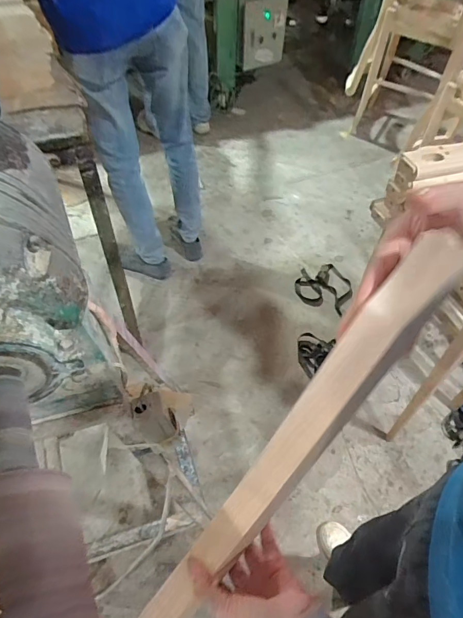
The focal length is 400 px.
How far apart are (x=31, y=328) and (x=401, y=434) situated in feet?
4.124

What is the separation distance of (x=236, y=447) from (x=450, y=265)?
117.0 cm

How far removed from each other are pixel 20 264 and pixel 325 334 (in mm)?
1393

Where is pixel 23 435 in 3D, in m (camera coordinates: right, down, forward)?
(-0.172, 0.113, 0.350)

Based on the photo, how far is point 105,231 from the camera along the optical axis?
3.873 feet

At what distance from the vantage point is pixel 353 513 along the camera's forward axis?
1.155 meters

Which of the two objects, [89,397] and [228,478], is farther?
[228,478]

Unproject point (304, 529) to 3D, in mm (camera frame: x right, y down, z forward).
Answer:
(227, 683, 1107)

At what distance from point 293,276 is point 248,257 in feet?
0.795

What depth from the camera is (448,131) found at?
8.140ft

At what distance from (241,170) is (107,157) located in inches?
45.17

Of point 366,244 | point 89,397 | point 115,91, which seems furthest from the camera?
point 366,244

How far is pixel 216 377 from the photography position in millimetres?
1513

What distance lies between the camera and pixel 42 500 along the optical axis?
0.292 metres

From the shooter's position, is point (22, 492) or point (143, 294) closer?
point (22, 492)

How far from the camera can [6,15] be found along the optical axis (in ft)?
3.393

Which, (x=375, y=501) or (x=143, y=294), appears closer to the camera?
(x=375, y=501)

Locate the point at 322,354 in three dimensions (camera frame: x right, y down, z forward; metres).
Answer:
(0.371, 0.198, 1.548)

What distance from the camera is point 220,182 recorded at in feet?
8.049

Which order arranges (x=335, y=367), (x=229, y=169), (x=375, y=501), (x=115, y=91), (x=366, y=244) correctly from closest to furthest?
(x=335, y=367) < (x=375, y=501) < (x=115, y=91) < (x=366, y=244) < (x=229, y=169)

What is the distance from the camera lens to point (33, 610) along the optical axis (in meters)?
0.239

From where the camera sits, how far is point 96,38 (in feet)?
4.396

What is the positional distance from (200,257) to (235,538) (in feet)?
5.647
